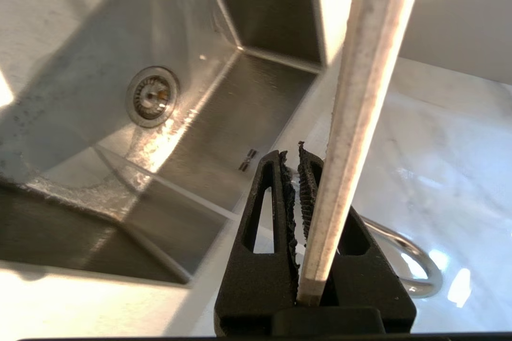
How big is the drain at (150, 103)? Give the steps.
Actual span ≈ 11.3 cm
Edges: (147, 127), (156, 66)
Span in the image = √((156 - 147)² + (127 - 66)²) = 62 px
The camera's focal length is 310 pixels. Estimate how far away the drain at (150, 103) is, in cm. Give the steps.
Depth = focal length · actual span / span in the image = 310 · 11.3 / 62 = 56.5 cm
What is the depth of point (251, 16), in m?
0.608
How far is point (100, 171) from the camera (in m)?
0.530
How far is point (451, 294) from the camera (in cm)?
51.7
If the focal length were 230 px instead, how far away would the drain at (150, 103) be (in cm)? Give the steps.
Depth = focal length · actual span / span in the image = 230 · 11.3 / 62 = 41.9 cm
